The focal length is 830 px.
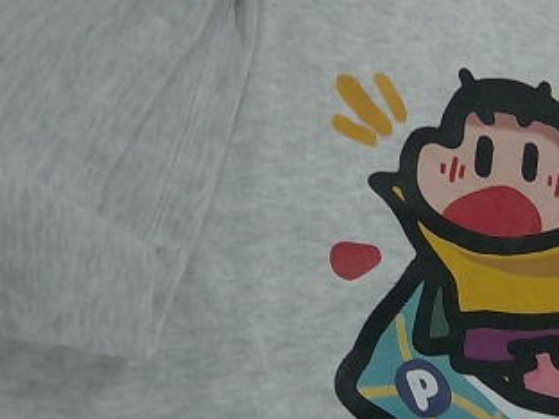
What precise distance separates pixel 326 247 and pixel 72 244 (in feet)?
0.336

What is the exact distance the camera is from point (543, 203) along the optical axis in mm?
380

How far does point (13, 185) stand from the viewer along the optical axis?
0.262 metres

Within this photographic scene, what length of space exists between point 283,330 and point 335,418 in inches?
1.51

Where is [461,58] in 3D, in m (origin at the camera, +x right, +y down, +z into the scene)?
(0.083, -0.069, 0.374)

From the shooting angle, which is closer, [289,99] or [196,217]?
[196,217]

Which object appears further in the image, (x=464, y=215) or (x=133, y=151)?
(x=464, y=215)

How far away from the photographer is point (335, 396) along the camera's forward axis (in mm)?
313

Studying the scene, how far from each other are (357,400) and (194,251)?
3.32 inches

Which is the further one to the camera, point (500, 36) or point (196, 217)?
point (500, 36)

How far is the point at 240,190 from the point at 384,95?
3.18 inches

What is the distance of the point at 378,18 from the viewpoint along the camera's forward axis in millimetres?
359

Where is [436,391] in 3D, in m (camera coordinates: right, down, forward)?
(0.063, 0.074, 0.333)

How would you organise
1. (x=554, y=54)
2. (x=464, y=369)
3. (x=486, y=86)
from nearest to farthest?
(x=464, y=369)
(x=486, y=86)
(x=554, y=54)

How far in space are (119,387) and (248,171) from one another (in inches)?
3.55

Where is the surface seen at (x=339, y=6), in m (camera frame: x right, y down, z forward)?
(0.025, -0.086, 0.351)

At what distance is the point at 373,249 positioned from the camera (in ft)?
1.093

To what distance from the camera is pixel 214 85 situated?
31.5 cm

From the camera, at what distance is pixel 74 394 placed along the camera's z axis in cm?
27.3

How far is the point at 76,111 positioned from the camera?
292 mm

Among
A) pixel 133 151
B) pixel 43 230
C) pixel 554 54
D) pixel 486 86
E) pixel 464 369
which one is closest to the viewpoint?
pixel 43 230

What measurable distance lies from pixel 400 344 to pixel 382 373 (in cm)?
1.4

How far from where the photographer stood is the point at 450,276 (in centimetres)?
34.8
